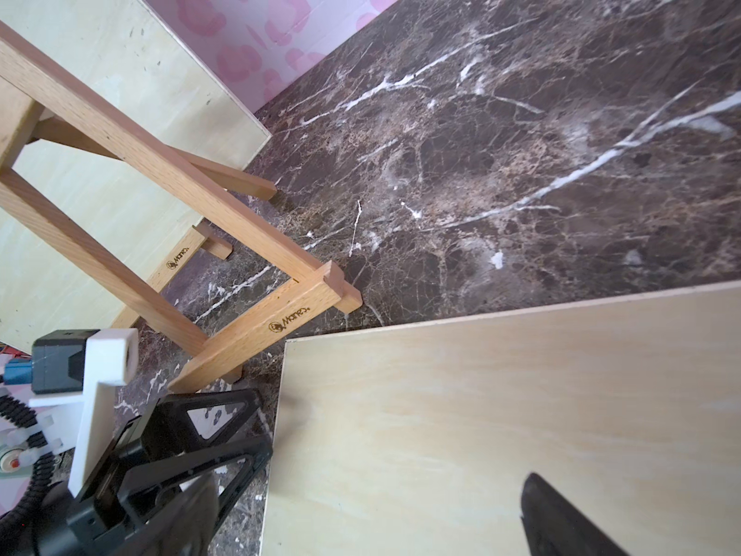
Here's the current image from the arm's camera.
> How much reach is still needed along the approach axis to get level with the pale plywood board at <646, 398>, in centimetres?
4 centimetres ahead.
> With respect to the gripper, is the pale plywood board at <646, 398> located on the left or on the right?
The pale plywood board at <646, 398>? right.
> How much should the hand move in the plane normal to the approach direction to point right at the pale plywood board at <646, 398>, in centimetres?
The gripper should go 13 centimetres right and 2 centimetres down.
